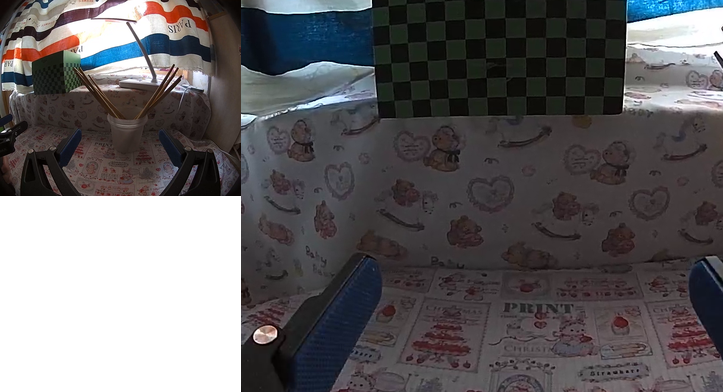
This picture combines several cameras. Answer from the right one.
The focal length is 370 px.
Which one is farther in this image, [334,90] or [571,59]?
[334,90]

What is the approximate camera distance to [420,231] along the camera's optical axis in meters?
0.312

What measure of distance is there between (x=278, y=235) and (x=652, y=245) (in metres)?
0.365

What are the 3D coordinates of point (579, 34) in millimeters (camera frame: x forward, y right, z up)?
(214, 62, 104)

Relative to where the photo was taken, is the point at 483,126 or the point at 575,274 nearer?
the point at 483,126

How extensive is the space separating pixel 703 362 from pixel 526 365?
0.119m

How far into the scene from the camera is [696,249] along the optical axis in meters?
0.301

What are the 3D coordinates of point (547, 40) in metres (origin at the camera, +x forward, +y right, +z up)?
(0.218, 0.041, 0.100)

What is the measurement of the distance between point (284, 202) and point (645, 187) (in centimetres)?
32.9

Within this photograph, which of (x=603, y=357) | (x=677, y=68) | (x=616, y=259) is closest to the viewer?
(x=603, y=357)

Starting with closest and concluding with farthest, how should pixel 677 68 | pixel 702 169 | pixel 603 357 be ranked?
1. pixel 603 357
2. pixel 702 169
3. pixel 677 68

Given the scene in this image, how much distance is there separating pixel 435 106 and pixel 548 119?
0.272 ft

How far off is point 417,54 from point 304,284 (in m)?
0.265

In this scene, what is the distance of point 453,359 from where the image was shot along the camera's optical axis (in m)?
0.229

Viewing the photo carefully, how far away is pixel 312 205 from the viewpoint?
1.040 ft

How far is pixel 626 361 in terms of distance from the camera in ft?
0.694

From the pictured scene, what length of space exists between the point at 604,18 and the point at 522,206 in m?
0.158

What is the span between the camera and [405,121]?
27.3 cm

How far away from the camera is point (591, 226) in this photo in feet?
0.978

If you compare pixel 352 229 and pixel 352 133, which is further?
pixel 352 229

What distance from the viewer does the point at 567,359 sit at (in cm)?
22.1

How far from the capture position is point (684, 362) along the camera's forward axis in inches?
7.81

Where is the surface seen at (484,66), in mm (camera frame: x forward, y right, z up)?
(231, 0, 85)
